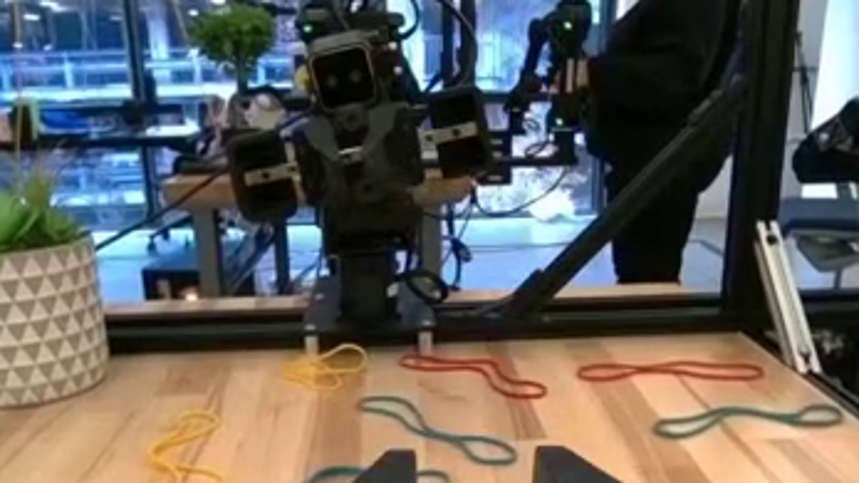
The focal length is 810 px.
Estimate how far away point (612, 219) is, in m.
0.769
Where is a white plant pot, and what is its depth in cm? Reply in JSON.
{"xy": [16, 300], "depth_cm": 63.0}
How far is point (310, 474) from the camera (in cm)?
53.1
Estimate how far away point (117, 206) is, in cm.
367.1
